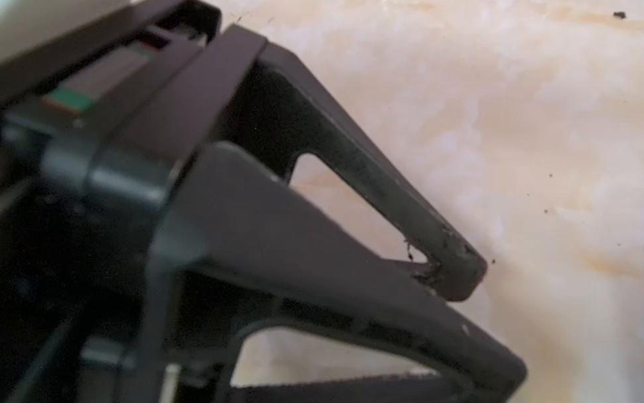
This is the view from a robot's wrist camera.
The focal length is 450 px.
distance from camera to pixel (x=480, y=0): 24.5 centimetres.
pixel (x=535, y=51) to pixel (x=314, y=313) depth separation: 13.7 centimetres.
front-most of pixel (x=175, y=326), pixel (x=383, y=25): Pixel (x=175, y=326).
